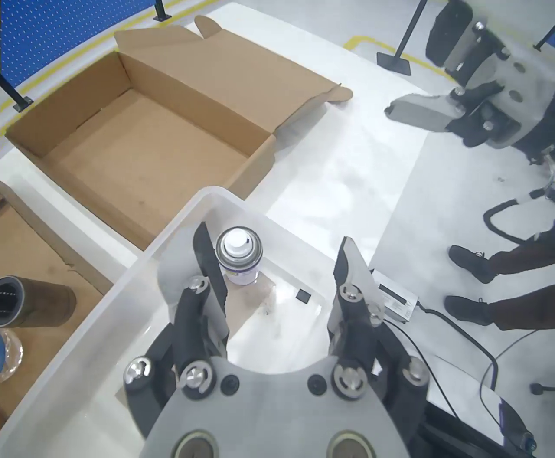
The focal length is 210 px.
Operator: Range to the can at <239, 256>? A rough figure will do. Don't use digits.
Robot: Eighteen centimetres.
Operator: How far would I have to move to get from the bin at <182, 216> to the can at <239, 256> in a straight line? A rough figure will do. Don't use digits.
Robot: Seven centimetres.
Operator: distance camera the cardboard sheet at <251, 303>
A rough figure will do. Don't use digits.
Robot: Twenty-seven centimetres.
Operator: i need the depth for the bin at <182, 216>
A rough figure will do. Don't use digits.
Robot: Twenty centimetres.
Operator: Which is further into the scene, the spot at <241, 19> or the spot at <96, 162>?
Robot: The spot at <241, 19>.
